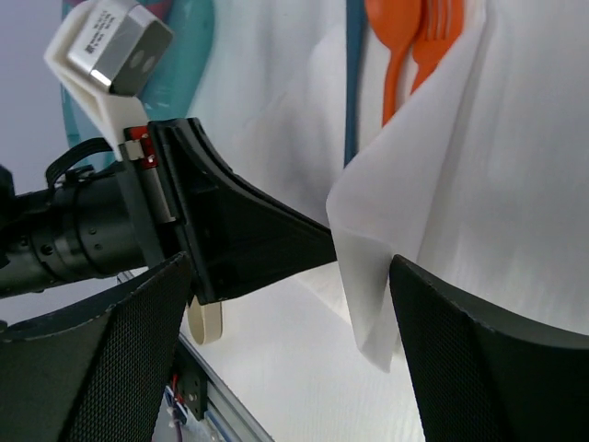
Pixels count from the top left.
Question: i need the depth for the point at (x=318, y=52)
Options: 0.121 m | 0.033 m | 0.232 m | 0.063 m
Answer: 0.232 m

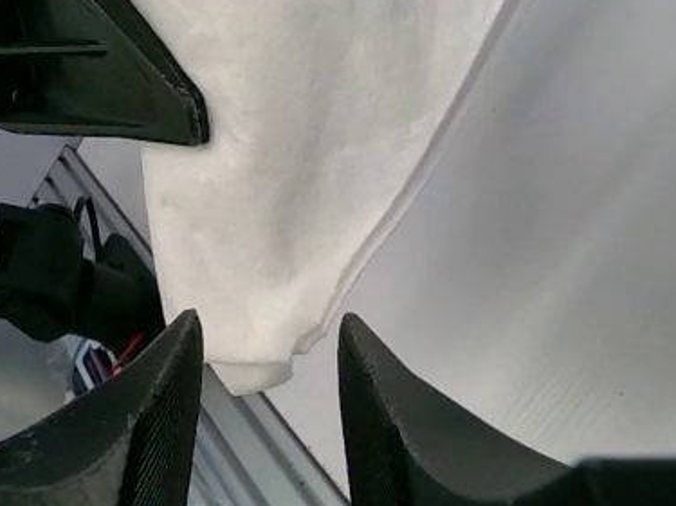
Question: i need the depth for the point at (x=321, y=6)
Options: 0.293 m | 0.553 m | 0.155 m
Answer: 0.155 m

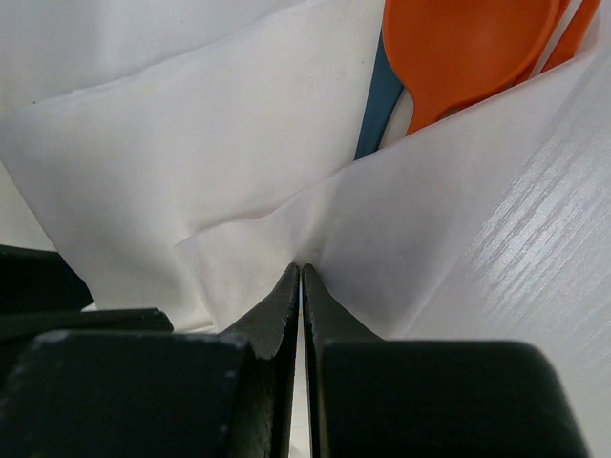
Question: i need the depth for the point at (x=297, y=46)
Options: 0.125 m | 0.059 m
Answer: 0.125 m

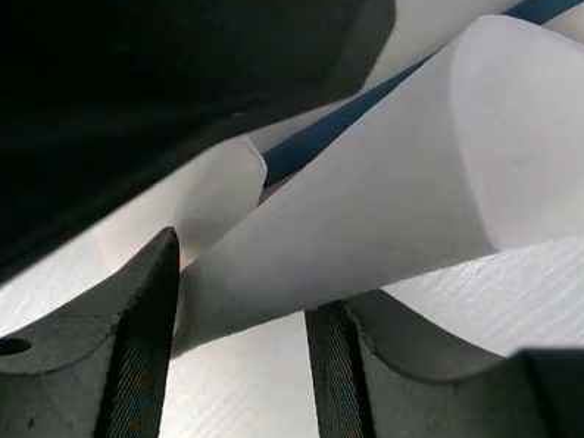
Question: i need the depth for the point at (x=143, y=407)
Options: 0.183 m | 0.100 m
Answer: 0.100 m

